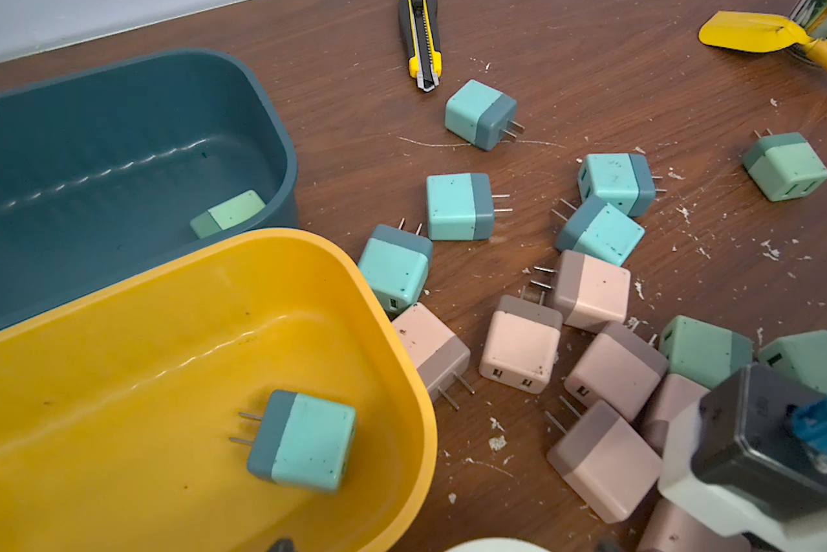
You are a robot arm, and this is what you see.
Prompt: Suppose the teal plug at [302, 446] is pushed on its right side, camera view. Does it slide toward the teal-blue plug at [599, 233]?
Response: no

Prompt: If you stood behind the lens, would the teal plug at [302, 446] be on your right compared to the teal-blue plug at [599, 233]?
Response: no

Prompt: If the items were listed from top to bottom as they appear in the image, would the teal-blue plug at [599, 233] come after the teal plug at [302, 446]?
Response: no

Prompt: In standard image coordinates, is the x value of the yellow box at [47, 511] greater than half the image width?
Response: no

